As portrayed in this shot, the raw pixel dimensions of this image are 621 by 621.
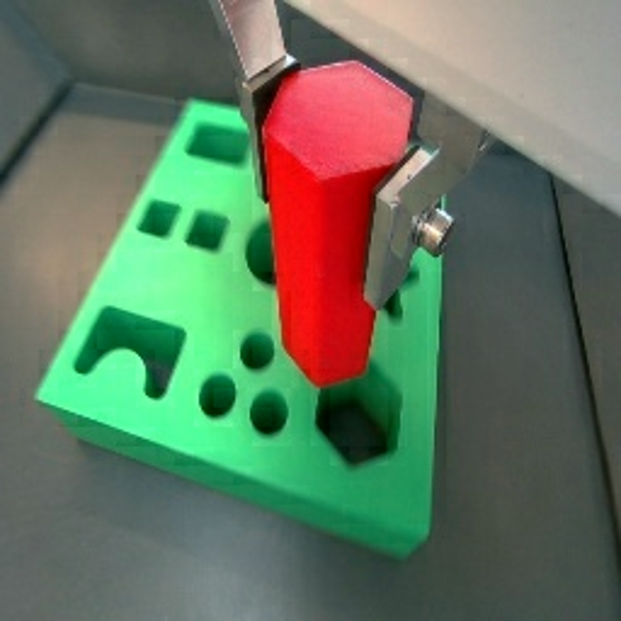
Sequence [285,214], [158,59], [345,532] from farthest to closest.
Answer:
[158,59] > [345,532] > [285,214]

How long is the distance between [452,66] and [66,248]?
1.164 feet

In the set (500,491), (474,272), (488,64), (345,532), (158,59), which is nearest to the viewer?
(488,64)

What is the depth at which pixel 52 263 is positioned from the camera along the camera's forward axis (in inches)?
12.89

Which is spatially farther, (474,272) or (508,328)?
(474,272)

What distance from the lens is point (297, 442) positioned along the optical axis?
213 millimetres

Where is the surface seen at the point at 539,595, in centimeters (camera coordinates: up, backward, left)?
(-12.9, -22.5, -14.2)

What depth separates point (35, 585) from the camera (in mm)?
223

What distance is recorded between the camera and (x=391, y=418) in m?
0.244

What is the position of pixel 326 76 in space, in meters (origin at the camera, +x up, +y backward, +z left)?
(0.065, -0.141, -0.008)

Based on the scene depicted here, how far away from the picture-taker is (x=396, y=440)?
0.220 m

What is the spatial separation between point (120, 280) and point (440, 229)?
22.2 centimetres

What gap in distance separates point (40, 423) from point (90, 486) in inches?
2.22

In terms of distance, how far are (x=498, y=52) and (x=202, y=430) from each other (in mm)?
194

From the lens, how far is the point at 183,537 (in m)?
0.236

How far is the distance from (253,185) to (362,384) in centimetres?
14.4

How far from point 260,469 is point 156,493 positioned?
0.286 feet

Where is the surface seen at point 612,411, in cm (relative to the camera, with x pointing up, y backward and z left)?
(-5.4, -26.5, -21.9)

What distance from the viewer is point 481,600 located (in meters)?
0.224

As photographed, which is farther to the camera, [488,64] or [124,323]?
[124,323]

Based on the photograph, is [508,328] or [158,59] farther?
[158,59]

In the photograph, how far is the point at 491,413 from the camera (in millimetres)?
275

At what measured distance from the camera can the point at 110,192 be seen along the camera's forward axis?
14.38 inches
